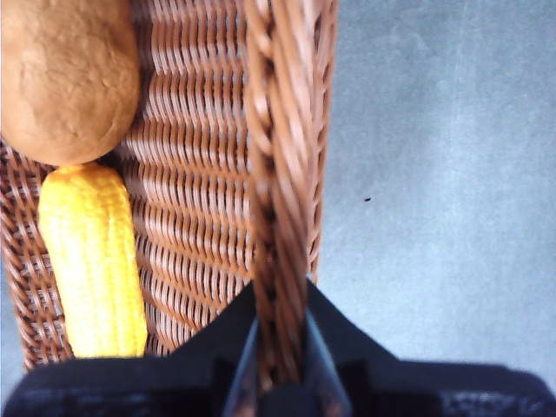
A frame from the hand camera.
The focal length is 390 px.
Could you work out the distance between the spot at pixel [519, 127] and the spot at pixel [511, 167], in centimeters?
3 centimeters

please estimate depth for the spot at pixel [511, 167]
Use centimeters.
31 centimeters

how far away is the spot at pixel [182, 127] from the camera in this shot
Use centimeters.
19 centimeters

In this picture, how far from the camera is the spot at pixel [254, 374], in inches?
3 inches

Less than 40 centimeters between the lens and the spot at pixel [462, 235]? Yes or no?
yes

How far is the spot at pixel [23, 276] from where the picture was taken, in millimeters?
230 millimeters

